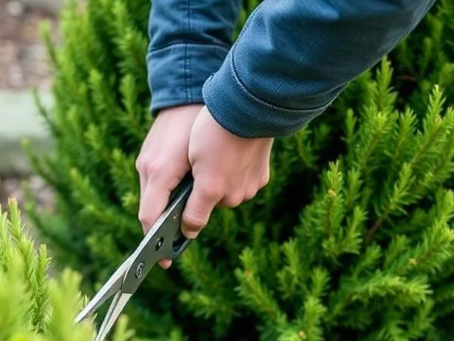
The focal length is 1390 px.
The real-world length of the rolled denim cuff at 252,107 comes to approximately 0.11 m.
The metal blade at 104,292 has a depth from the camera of 1.48 m.
